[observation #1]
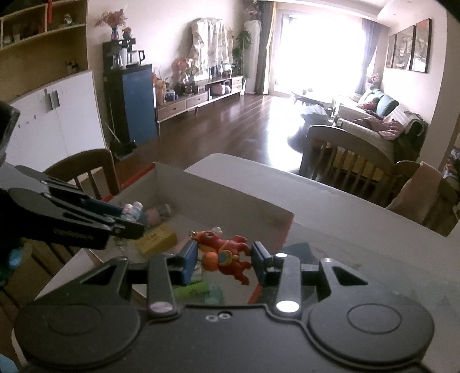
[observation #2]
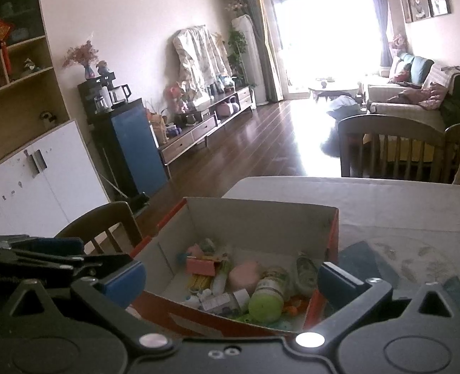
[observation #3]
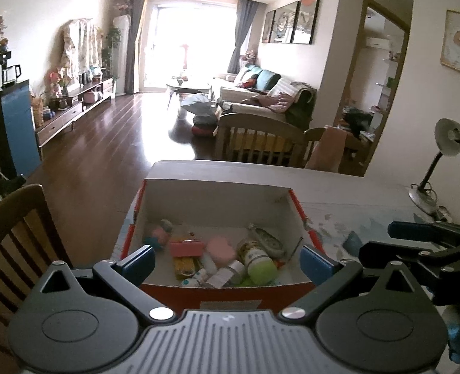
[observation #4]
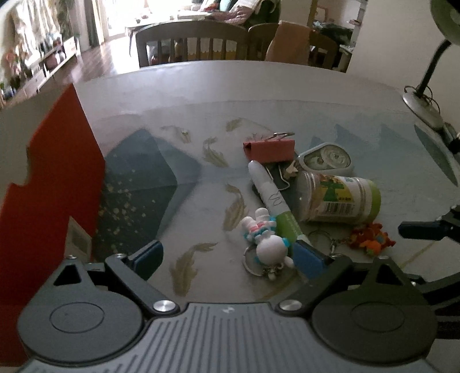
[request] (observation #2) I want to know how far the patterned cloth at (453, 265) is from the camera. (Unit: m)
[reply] 0.3 m
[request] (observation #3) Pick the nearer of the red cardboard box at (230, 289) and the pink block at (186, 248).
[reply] The red cardboard box
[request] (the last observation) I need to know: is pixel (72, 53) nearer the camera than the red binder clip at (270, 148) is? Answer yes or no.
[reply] No
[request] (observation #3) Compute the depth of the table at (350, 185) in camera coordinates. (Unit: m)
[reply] 0.7 m
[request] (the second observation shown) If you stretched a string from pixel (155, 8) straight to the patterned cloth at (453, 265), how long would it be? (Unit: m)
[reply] 3.7 m
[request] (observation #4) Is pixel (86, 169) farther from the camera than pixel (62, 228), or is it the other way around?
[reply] Pixel (86, 169)
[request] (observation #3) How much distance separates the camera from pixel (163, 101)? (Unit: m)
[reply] 3.9 m
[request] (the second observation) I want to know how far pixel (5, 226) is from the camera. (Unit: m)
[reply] 1.3 m
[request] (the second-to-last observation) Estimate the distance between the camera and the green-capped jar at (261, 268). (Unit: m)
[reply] 0.3 m
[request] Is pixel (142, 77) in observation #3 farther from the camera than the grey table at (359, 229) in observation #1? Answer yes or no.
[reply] Yes
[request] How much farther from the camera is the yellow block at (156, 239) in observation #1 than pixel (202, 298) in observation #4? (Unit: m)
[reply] 0.2 m
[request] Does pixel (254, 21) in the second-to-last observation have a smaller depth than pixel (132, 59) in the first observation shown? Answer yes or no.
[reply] No
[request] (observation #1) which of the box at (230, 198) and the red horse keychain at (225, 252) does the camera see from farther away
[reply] The box
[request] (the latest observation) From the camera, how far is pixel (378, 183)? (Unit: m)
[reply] 0.2 m
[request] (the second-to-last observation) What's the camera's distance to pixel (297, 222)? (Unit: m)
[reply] 0.4 m
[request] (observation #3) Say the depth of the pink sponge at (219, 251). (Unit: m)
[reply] 0.4 m
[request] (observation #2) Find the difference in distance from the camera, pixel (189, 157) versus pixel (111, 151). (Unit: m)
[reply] 1.0 m
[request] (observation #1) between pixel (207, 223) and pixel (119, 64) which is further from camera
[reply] Pixel (119, 64)
